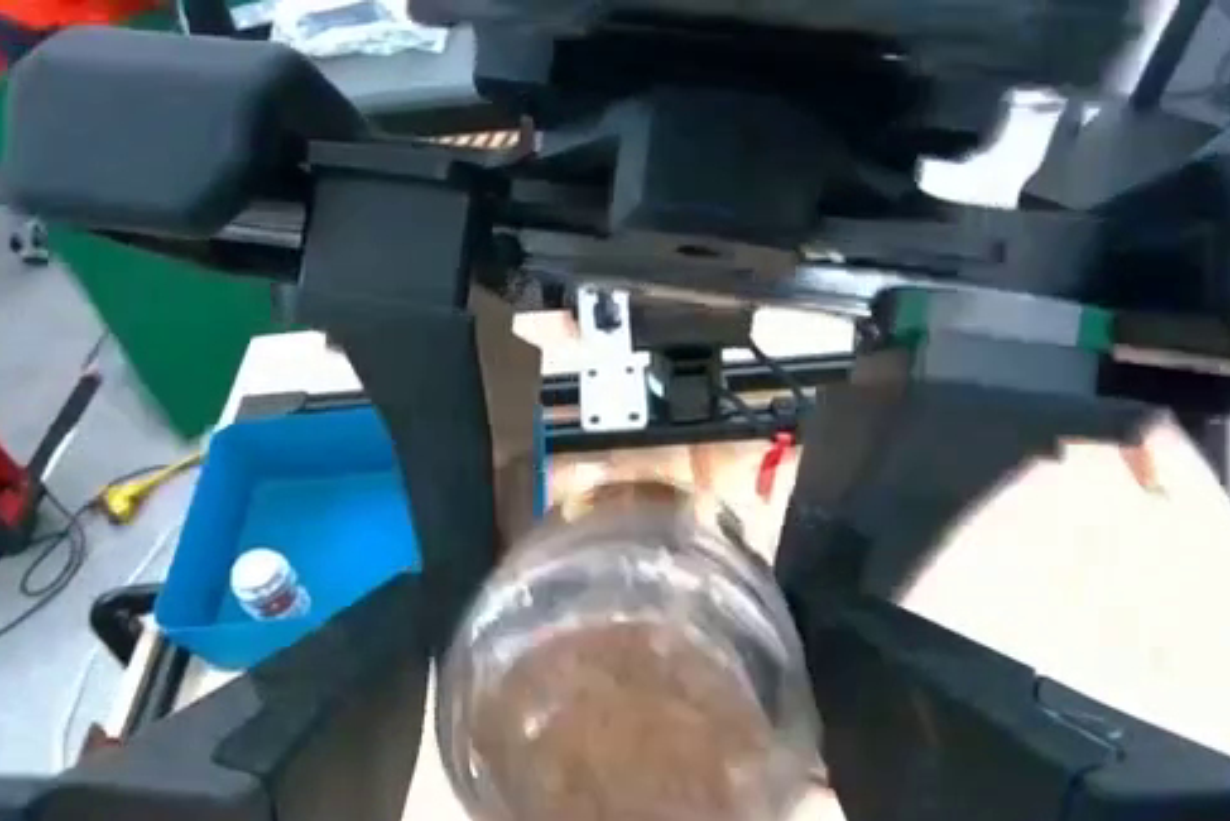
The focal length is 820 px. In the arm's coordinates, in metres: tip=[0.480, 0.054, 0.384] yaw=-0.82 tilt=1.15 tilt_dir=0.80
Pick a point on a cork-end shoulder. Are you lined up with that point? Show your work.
Cork-end shoulder: pixel (481, 721)
Going straight down, the gripper lands at: (615, 605)
Error right in the picture ≈ -0.015 m
Error up in the picture ≈ -0.022 m
Picture right, in the arm's axes = (cos(yaw), sin(yaw)) = (cos(-0.82), sin(-0.82)) = (0.682, -0.731)
Picture up, in the arm's axes = (-sin(yaw), cos(yaw)) = (0.731, 0.682)
Move = error right · picture right + error up · picture up = -0.015 · (0.682, -0.731) + (-0.022) · (0.731, 0.682) = (-0.026, -0.004) m
Target = tip + move = (0.480, 0.054) + (-0.026, -0.004) = (0.454, 0.050) m
Distance to move = √((-0.026)² + (-0.004)²) = 0.026 m
Lined up (within 0.02 m)? 0.026 ≥ 0.02, so no
